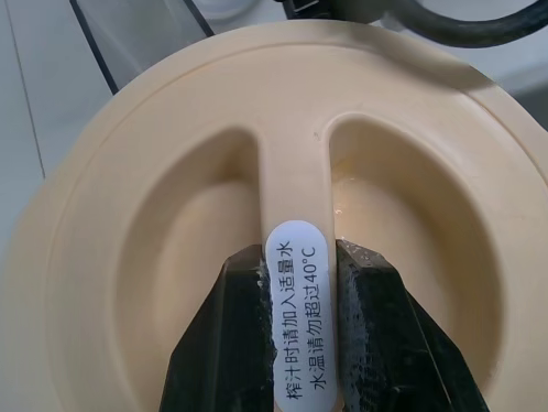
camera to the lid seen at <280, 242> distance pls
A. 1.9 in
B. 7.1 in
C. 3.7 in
C
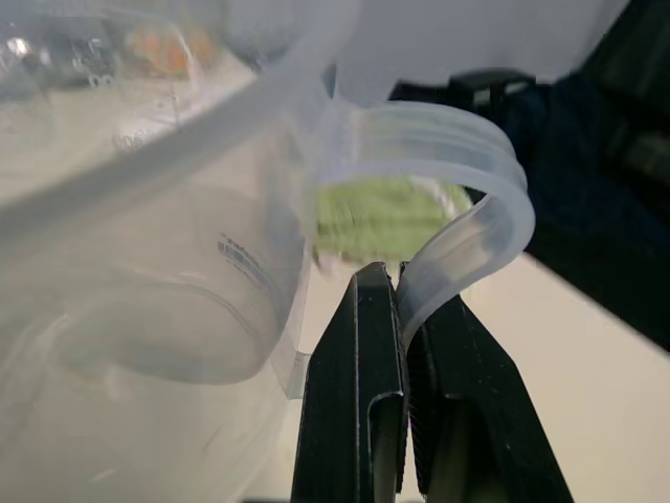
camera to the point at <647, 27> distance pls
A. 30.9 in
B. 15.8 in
A
